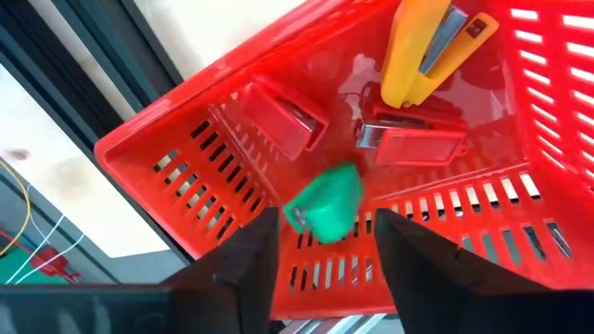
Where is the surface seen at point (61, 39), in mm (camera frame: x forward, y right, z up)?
(173, -138, 76)

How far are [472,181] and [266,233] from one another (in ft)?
0.50

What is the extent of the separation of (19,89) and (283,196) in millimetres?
184

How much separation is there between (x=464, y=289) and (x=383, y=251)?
3.6cm

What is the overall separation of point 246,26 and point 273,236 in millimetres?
111

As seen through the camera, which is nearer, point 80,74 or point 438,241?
point 438,241

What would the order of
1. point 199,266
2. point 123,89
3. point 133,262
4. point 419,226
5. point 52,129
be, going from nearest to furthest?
point 199,266
point 419,226
point 123,89
point 52,129
point 133,262

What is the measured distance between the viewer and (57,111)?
0.627ft

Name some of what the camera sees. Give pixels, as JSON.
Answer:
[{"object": "red slotted plastic basket", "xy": [186, 167]}, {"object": "yellow stapler", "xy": [422, 51]}]

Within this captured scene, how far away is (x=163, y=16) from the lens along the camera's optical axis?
154 mm

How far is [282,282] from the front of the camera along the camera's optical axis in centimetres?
20.2

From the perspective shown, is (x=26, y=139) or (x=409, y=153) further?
(x=26, y=139)

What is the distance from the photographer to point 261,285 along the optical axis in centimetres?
7.4

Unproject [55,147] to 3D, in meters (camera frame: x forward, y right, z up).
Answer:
(0.217, -0.178, 0.017)

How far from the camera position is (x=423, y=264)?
0.07 metres

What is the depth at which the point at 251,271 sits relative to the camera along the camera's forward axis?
6.4 centimetres

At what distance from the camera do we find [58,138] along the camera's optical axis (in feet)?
0.69

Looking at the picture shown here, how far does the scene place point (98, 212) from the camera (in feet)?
0.87
